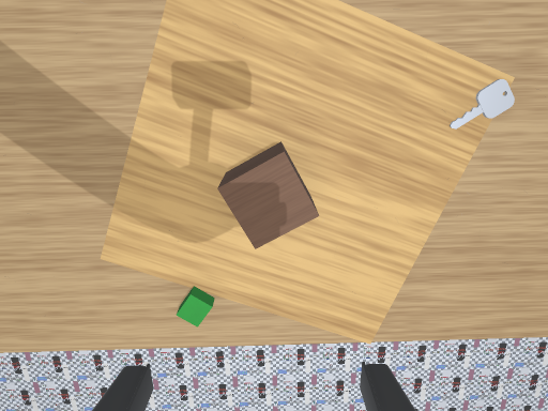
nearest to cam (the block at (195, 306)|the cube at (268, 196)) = cube
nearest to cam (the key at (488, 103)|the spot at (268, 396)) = key at (488, 103)
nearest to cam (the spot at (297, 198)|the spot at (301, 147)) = spot at (297, 198)
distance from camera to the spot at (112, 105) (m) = 0.312
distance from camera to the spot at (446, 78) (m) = 0.309
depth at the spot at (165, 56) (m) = 0.300
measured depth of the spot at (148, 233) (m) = 0.347
